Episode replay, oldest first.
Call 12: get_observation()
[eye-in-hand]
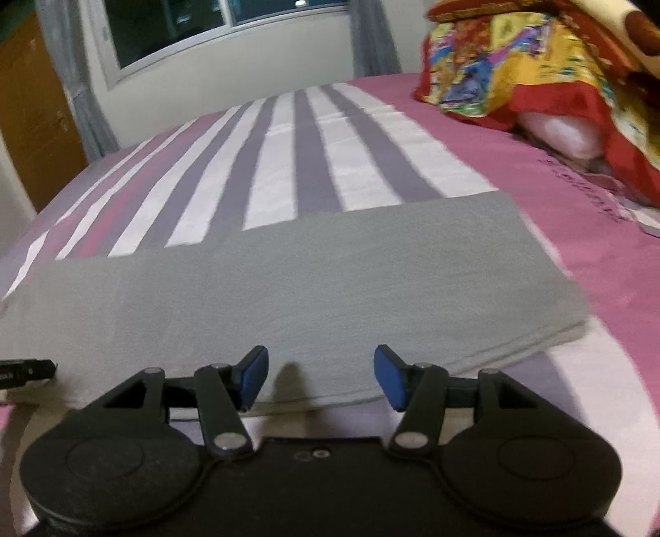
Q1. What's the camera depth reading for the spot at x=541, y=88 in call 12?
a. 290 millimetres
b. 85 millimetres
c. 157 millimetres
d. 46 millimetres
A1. a

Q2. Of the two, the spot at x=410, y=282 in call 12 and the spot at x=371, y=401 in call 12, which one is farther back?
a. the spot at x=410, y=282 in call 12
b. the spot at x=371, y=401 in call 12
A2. a

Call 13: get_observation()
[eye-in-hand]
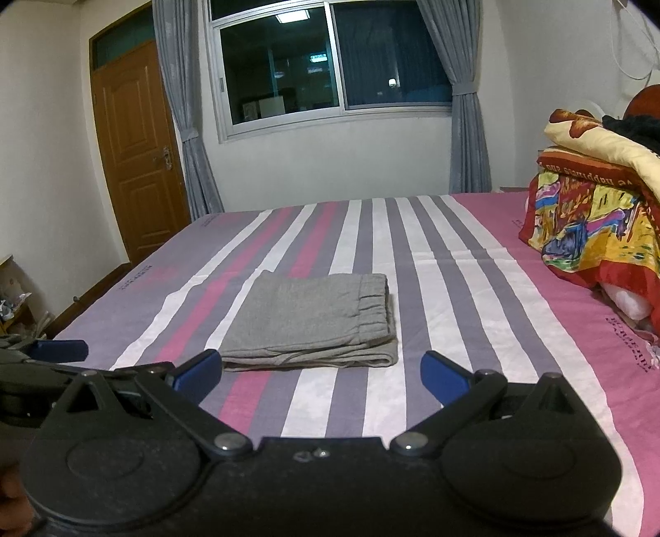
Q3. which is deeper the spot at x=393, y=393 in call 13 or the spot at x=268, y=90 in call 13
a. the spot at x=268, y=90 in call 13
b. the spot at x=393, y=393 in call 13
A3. a

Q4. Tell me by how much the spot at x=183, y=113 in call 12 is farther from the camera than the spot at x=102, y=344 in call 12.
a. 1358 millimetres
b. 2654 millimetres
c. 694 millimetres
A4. a

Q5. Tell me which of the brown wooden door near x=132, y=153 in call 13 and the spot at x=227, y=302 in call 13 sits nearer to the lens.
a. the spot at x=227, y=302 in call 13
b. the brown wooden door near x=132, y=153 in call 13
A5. a

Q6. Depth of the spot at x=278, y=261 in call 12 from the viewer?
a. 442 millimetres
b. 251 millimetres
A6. b

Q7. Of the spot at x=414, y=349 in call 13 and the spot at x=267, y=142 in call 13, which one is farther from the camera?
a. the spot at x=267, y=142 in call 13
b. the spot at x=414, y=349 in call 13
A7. a

